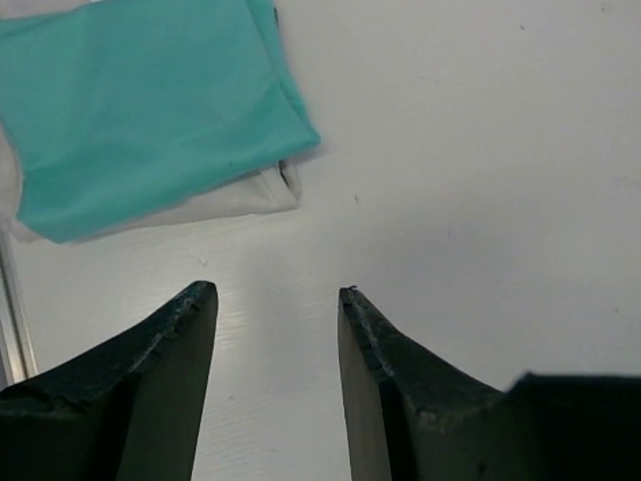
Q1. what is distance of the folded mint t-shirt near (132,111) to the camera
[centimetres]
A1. ~39.1 cm.

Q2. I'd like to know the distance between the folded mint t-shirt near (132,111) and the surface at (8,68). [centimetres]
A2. ~10.4 cm.

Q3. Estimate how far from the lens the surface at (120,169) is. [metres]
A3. ~0.383 m.

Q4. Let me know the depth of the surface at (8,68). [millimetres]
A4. ~394 mm.

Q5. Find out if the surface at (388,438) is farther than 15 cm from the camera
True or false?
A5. False.

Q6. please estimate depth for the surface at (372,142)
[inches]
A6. ~18.8 in.

